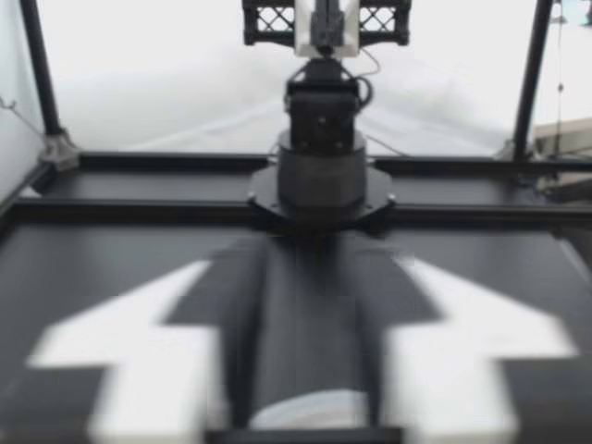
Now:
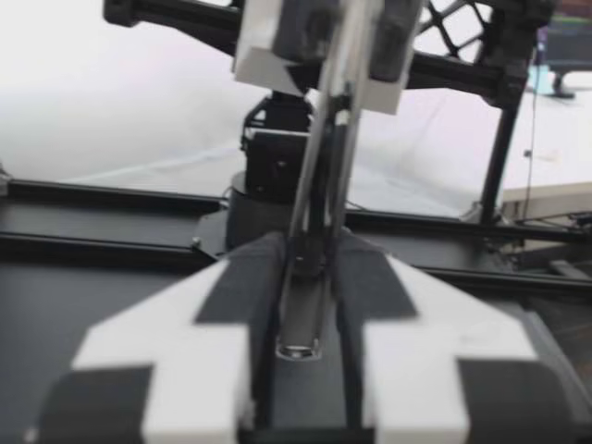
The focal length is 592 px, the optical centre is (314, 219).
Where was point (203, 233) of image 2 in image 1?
[257, 188]
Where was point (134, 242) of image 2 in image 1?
[197, 200]
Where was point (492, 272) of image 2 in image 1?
[524, 205]
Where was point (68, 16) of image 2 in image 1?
out of view
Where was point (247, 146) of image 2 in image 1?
[290, 106]
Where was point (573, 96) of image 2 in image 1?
out of view
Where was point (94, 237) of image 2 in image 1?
[161, 198]
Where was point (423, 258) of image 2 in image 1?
[458, 197]
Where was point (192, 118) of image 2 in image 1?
[235, 81]
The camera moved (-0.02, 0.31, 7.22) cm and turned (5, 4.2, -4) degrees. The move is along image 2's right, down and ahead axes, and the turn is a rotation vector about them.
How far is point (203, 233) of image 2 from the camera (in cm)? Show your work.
In image 1: (257, 188)
Lens distortion: small
Corrected for the turn = (257, 188) rotated by (-5, -4.2, 4) degrees = (213, 234)
Parallax in x = 213 - 203 = 10 px
Pixels from centre = 213 - 314 = -101 px
Depth = (focal length · move right - pixels from centre · move ahead) / parallax = (592 · (-0.02) - (-101) · 7.22) / 10 = (-11.84 - (-729.22)) / 10 = 717.38 / 10 = 71.7 cm
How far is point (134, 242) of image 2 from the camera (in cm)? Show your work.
In image 1: (197, 200)
Lens distortion: small
Corrected for the turn = (197, 200) rotated by (-5, -4.2, 4) degrees = (151, 242)
Parallax in x = 151 - 134 = 17 px
Pixels from centre = 151 - 314 = -163 px
Depth = (focal length · move right - pixels from centre · move ahead) / parallax = (592 · (-0.02) - (-163) · 7.22) / 17 = (-11.84 - (-1176.86)) / 17 = 1165.02 / 17 = 68.5 cm
